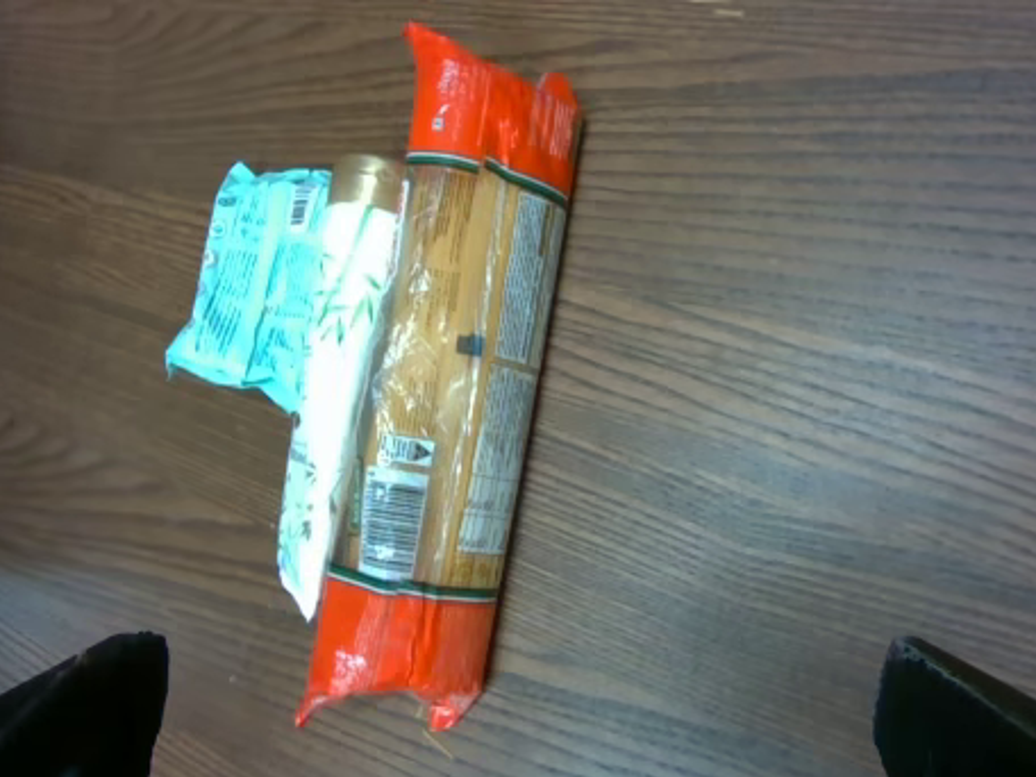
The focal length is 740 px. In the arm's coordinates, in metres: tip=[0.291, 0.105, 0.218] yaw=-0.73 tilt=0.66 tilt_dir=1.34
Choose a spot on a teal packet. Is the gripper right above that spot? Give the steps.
Teal packet: at (237, 348)
Going straight down, the gripper lands at: (710, 560)
Offset right in the picture ≈ -0.231 m
Offset up in the picture ≈ 0.102 m
Picture right, in the arm's axes = (cos(yaw), sin(yaw)) = (cos(-0.73), sin(-0.73)) = (0.745, -0.667)
Picture up, in the arm's axes = (-sin(yaw), cos(yaw)) = (0.667, 0.745)
Move = offset right × picture right + offset up × picture up = -0.231 × (0.745, -0.667) + 0.102 × (0.667, 0.745) = (-0.104, 0.230) m
Goal = tip + move = (0.291, 0.105) + (-0.104, 0.230) = (0.187, 0.335) m
Distance to move = √((-0.104)² + 0.230²) = 0.252 m
Lined up (within 0.02 m)? 0.252 ≥ 0.02, so no
